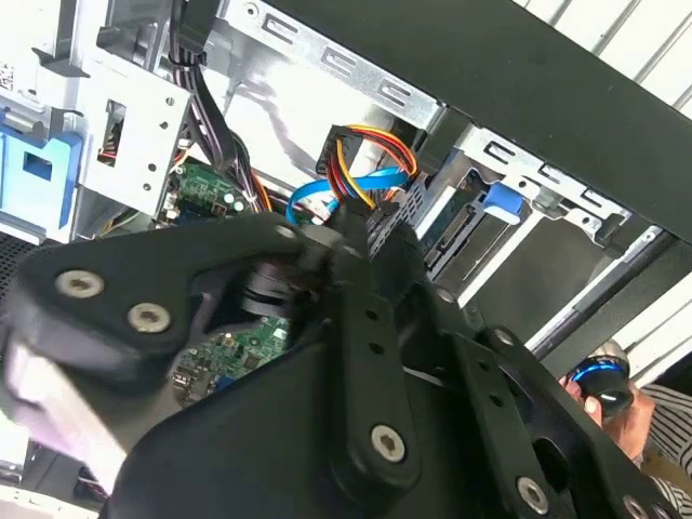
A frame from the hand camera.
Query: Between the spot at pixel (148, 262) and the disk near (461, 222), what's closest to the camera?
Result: the spot at pixel (148, 262)
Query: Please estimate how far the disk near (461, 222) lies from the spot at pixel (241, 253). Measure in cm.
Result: 13.1 centimetres
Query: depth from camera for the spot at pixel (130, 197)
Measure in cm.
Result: 18.7 centimetres
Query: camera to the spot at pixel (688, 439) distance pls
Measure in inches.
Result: 27.4 inches
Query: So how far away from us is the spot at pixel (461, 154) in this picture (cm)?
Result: 20.6 centimetres
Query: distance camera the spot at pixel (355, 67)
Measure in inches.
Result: 5.8 inches
